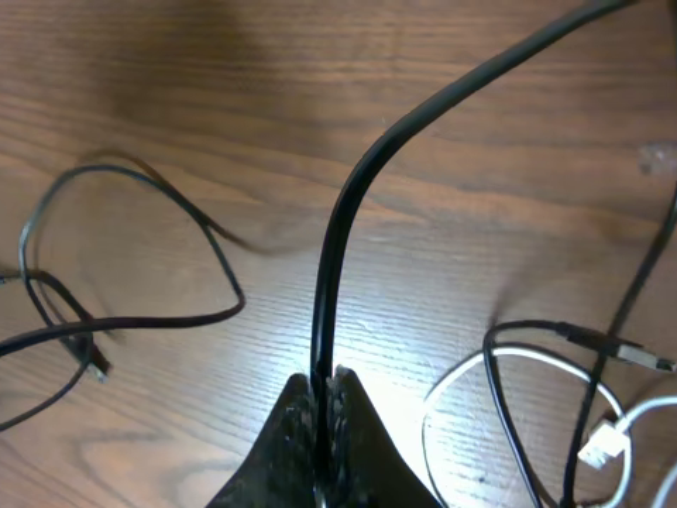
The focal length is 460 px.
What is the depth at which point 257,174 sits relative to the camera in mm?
292

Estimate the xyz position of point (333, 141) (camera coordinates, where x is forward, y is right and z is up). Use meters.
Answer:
(0.275, -0.003, 0.067)

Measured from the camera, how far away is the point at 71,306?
1.153ft

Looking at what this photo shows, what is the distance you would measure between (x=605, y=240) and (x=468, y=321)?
0.080m

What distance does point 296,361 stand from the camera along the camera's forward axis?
0.298 meters

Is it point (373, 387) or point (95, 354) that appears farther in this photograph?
point (95, 354)

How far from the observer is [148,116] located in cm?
31.1

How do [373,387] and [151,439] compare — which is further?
[151,439]

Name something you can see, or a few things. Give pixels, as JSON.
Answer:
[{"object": "black cable", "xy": [334, 254]}]

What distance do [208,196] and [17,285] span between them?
202mm

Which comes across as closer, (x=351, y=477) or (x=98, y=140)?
(x=351, y=477)

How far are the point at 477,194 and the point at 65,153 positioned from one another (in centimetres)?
30.0

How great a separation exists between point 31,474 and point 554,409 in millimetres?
426

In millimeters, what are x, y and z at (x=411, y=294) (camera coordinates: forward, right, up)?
(272, 42, -23)

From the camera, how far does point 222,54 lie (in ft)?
0.953

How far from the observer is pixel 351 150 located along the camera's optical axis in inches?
10.74

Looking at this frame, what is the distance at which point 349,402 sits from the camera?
0.080 metres

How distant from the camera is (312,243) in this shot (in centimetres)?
28.6
